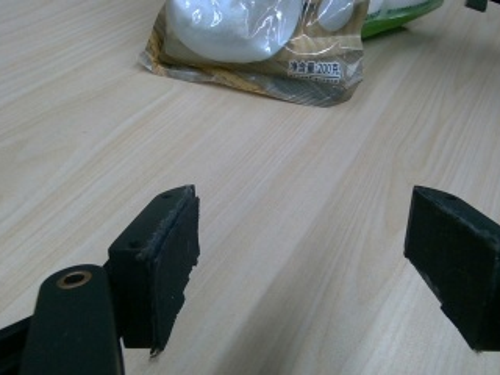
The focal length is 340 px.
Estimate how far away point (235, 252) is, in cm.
16.0
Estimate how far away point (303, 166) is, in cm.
19.6
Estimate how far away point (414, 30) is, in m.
0.31
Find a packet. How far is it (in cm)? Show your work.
Position in the image: (277, 49)
Edge pixels: (141, 53), (361, 53)
Size in the image = 361 - 141 = 220 px
True size ≈ 15.2 cm
Depth = focal length · true size / size in the image = 340 · 15.2 / 220 = 23.5 cm
